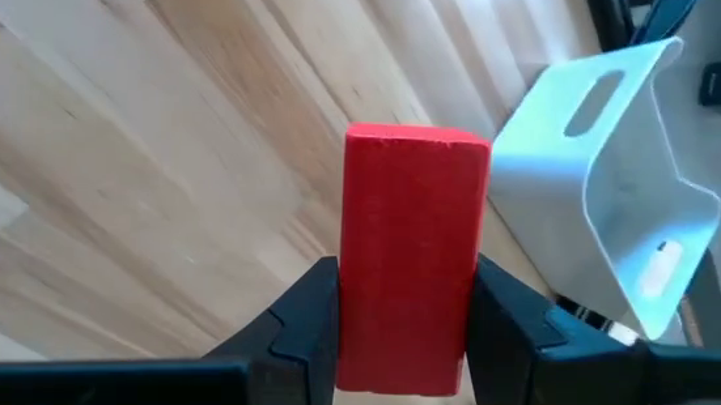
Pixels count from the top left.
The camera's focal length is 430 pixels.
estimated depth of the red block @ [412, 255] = 89 mm
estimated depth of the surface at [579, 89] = 277 mm
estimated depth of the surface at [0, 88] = 153 mm
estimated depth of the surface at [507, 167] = 286 mm
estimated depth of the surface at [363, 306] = 92 mm
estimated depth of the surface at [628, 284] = 370 mm
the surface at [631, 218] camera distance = 406 mm
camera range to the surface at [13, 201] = 161 mm
